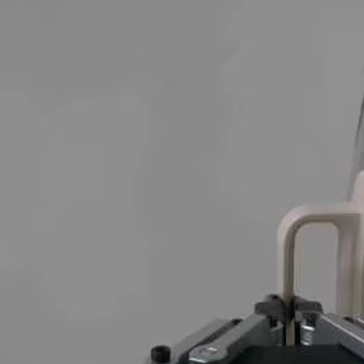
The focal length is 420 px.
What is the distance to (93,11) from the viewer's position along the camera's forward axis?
568 millimetres

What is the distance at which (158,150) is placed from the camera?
56.2cm

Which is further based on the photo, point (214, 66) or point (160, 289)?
point (160, 289)

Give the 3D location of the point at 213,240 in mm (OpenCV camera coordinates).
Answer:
(44, 79, 561)

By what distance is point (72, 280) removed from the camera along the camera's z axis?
60.8 cm

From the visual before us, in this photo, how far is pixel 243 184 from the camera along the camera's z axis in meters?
0.546

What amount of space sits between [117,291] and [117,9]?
368 millimetres

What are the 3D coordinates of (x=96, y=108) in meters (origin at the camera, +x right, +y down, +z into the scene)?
(-0.106, -0.094, 0.578)

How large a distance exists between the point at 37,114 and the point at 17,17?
121 mm

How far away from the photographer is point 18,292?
24.60 inches

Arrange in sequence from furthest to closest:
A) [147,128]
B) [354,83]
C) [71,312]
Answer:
[71,312] → [147,128] → [354,83]

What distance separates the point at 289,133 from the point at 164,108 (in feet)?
0.536

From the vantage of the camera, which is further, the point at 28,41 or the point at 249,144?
the point at 28,41

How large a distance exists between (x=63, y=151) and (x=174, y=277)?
0.725 ft

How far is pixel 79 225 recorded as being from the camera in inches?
23.53

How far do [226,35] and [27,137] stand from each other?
11.45 inches

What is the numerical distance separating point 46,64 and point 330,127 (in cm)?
37.1

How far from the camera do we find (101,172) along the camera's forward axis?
1.914 feet

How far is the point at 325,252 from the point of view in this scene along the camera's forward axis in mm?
533

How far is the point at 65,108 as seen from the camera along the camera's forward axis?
58.6cm

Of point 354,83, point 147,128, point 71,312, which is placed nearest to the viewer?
point 354,83

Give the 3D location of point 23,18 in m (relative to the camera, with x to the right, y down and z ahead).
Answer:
(-0.193, -0.204, 0.586)
